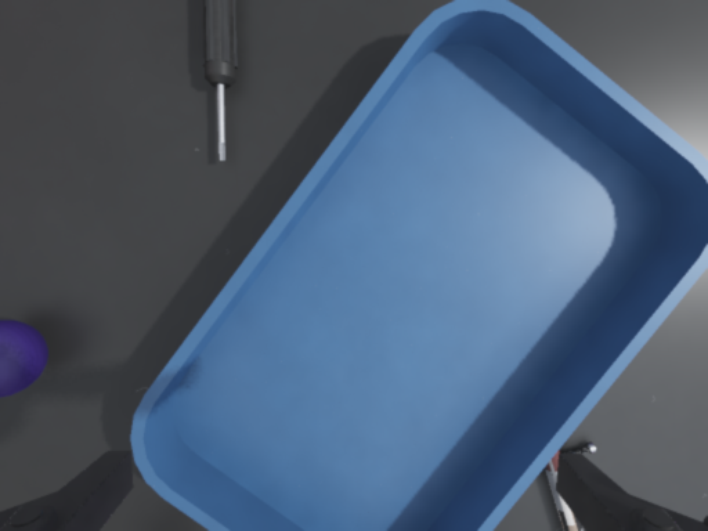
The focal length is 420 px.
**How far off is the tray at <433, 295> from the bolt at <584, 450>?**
5.3 inches

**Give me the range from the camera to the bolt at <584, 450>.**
10.2 inches

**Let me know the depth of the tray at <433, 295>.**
9.9 inches

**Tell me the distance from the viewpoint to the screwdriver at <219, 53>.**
8.9 inches

